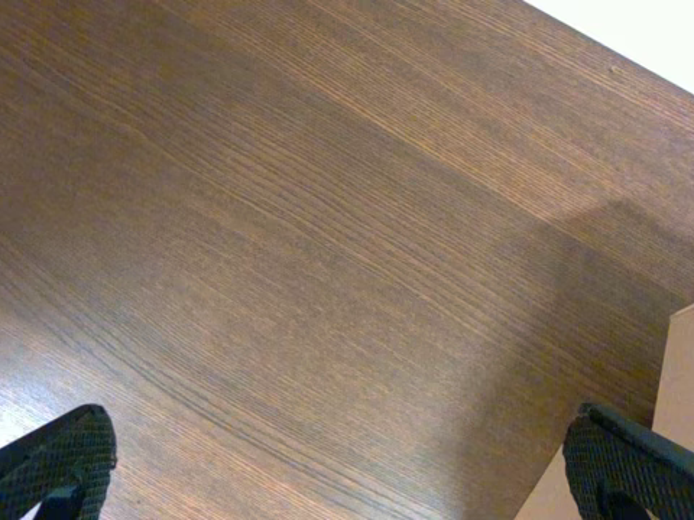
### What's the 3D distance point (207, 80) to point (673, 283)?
40.7 centimetres

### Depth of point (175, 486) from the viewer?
36.3 centimetres

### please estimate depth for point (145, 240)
37.2 centimetres

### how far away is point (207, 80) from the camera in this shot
37.8 centimetres

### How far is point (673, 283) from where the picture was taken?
37.0 centimetres

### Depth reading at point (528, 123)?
37.6 centimetres

